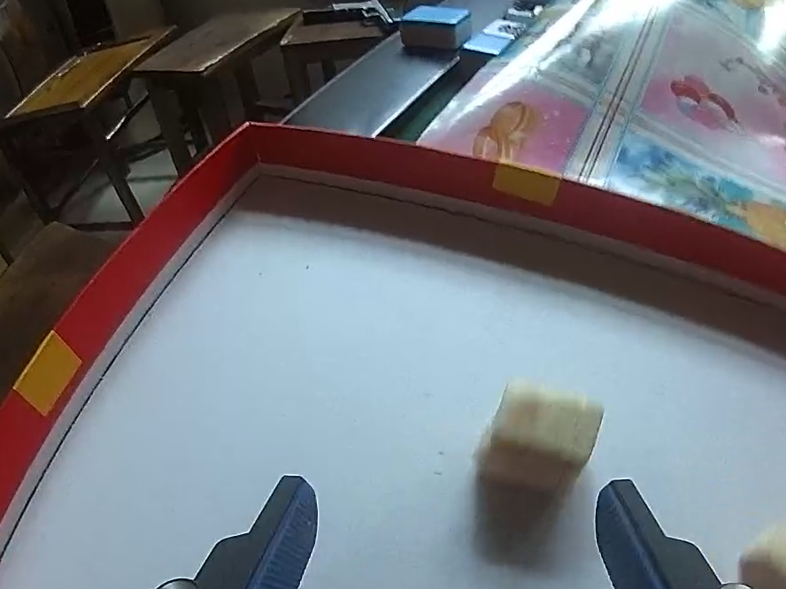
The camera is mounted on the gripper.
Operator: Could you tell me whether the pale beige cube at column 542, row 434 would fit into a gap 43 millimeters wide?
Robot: Yep.
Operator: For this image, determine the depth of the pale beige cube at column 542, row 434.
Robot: Roughly 13 centimeters.
